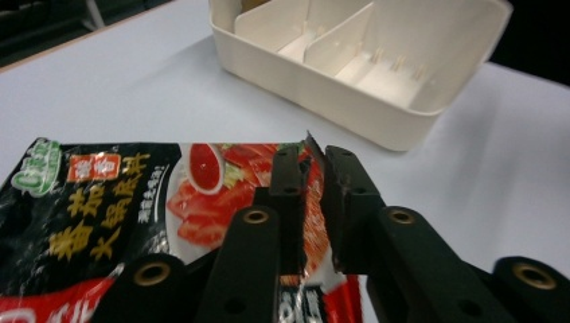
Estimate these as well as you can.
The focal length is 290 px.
From the camera's viewpoint, is the spot at pixel (149, 174) closer in than the spot at pixel (410, 129)? -> Yes
Depth reading at the spot at pixel (355, 92) (centimetres)? -> About 22.0cm
How far into the scene is the spot at pixel (479, 224), counting from the camera (centimetres)? -> About 21.1cm
